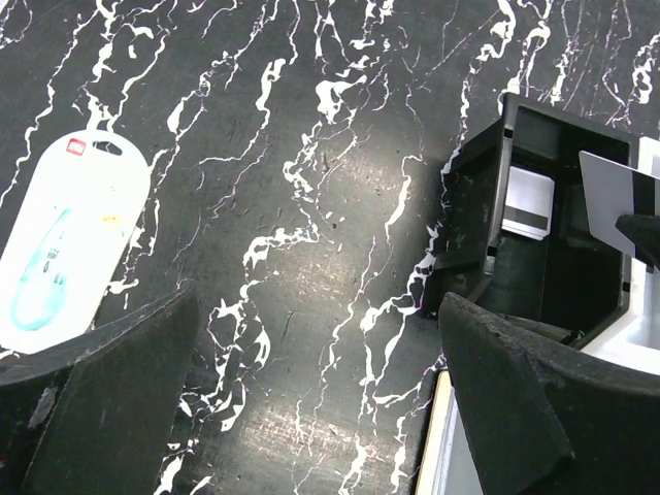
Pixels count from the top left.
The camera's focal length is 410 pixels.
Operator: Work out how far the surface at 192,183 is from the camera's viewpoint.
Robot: Around 31.9 centimeters
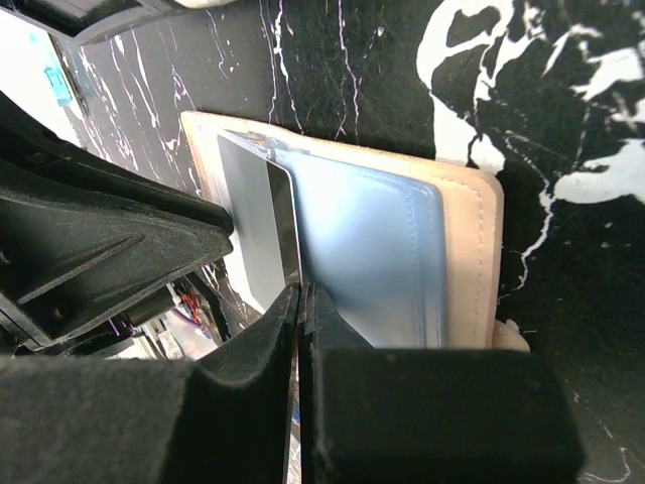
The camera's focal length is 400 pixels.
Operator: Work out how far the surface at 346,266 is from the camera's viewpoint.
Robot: Around 12.8 centimeters
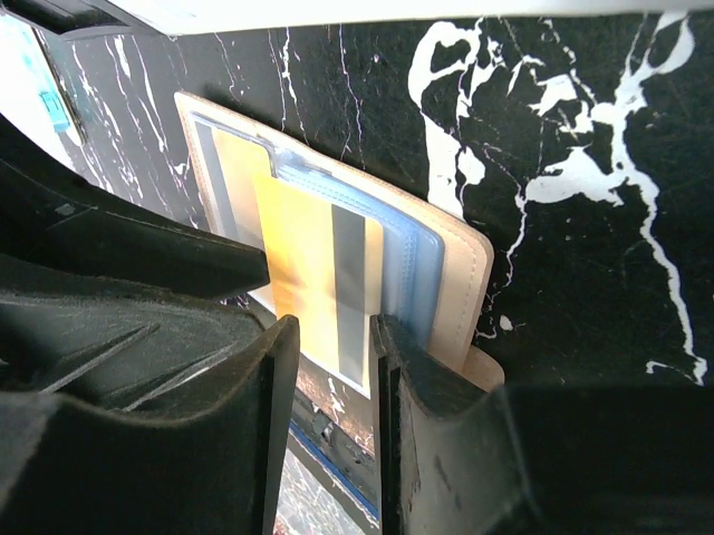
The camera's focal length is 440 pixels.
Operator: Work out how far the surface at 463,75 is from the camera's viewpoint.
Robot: Around 9.2 centimeters
